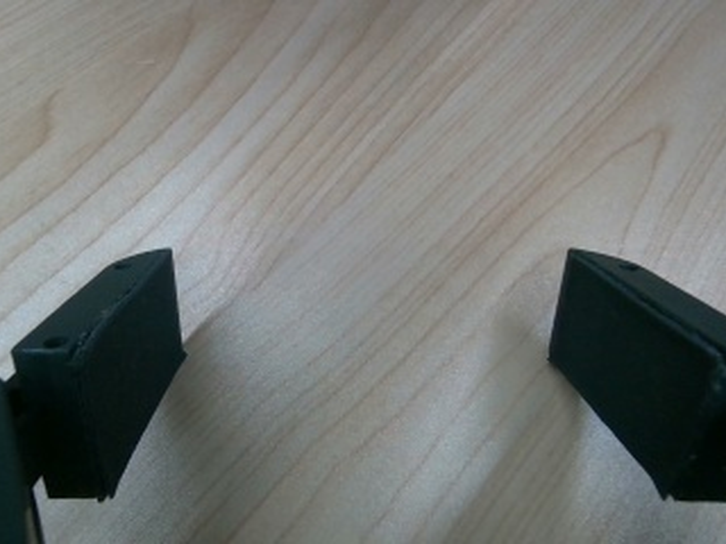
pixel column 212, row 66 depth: 5.5 inches.
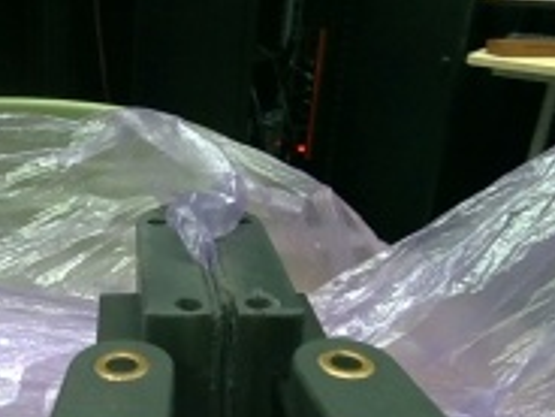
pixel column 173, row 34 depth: 66.9 inches.
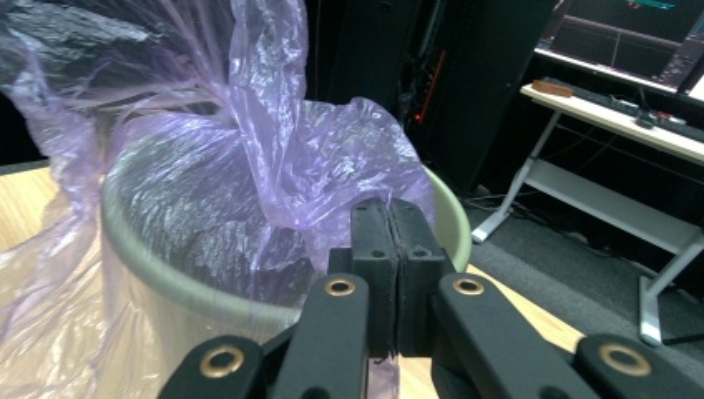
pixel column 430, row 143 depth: 83.1 inches.
